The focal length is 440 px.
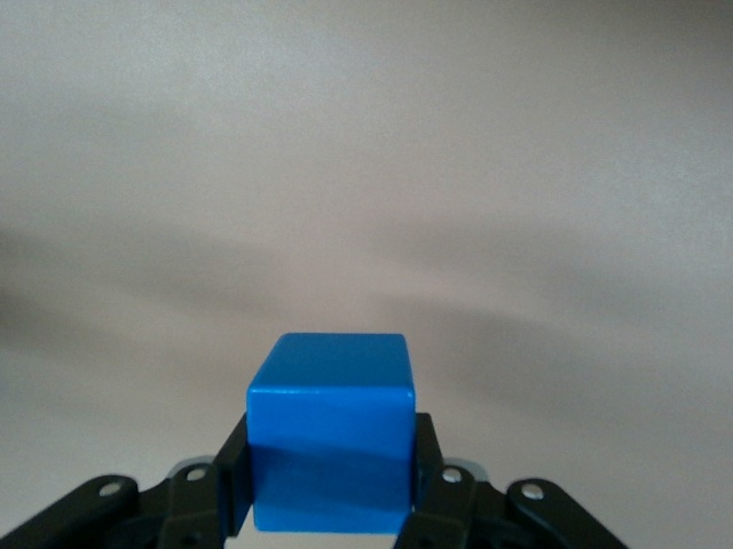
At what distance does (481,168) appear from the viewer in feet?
0.98

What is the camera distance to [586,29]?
0.27 metres

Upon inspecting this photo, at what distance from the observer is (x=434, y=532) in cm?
8.8

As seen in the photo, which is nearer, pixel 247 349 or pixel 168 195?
pixel 168 195

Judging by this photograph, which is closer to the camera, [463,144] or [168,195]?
[463,144]

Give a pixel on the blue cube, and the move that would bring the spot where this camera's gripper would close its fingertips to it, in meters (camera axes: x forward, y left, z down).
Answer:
(329, 434), offset (-0.037, 0.001, -0.014)

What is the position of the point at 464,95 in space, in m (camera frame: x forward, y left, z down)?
(0.287, -0.062, -0.118)

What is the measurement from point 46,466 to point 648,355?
51.1 centimetres

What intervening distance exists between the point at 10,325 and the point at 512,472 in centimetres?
42.5

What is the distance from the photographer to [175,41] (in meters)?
0.29

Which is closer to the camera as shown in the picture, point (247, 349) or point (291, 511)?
point (291, 511)

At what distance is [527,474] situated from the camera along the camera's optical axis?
36.4cm

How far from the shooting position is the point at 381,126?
0.29 metres

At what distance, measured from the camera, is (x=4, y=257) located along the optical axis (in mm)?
337

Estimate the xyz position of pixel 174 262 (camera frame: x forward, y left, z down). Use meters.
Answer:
(0.330, 0.145, -0.010)

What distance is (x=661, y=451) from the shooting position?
1.151 ft

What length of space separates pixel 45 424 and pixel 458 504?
413mm

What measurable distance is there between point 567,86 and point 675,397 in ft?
0.81
